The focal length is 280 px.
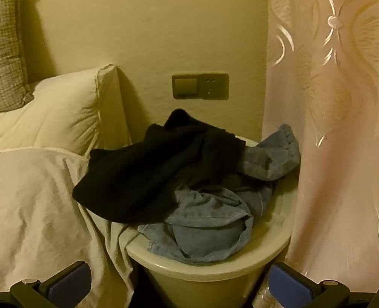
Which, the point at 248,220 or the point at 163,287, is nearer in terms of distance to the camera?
the point at 248,220

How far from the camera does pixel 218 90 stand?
0.886 metres

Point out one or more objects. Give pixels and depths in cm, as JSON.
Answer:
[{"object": "wall switch", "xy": [203, 85], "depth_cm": 88.0}]

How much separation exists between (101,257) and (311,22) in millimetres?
642

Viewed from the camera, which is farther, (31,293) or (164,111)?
(164,111)

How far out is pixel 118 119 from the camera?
880 millimetres

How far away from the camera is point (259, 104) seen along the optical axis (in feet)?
2.979

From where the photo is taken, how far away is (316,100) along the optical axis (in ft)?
1.404

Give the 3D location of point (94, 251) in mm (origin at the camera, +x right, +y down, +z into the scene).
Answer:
(-215, 214, 584)

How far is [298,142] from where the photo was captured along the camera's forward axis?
0.676 metres

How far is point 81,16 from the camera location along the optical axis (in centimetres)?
73.9

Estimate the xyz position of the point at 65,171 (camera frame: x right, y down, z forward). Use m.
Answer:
(-0.318, 0.035, 0.676)

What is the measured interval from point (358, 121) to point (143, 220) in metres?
0.436

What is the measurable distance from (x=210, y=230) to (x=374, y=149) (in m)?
0.345

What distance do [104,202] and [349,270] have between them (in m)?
0.465

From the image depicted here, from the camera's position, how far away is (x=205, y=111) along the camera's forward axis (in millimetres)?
935

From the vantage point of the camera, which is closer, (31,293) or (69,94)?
(31,293)

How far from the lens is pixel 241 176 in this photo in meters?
0.611
